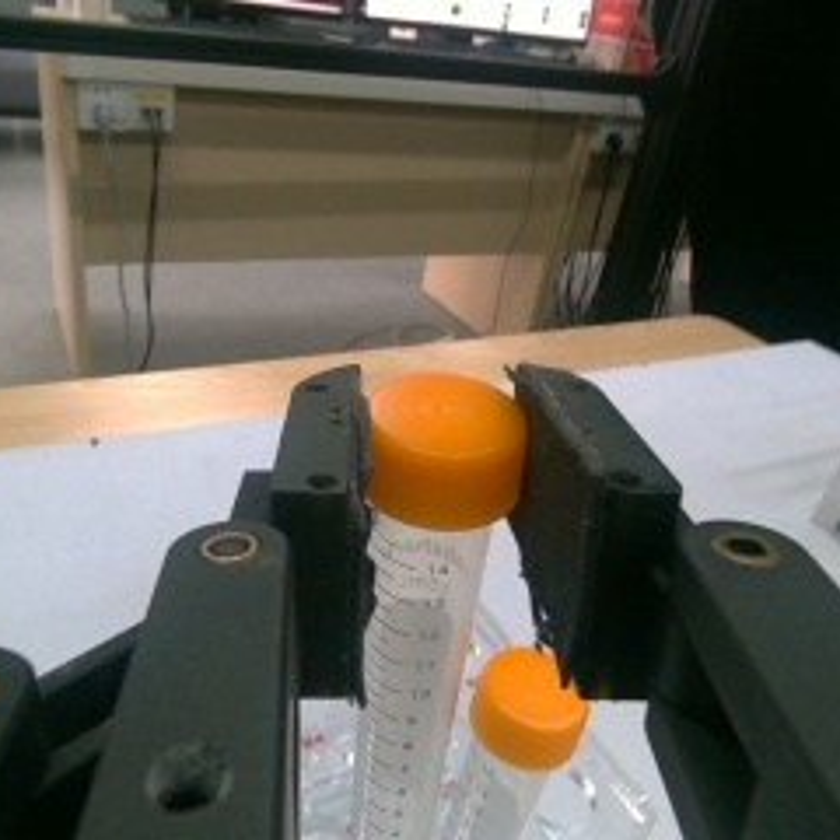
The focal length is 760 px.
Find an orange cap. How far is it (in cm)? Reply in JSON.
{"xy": [526, 712], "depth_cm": 13.8}
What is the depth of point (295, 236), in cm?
163.8
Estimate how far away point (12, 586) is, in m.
0.309
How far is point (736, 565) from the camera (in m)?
0.069
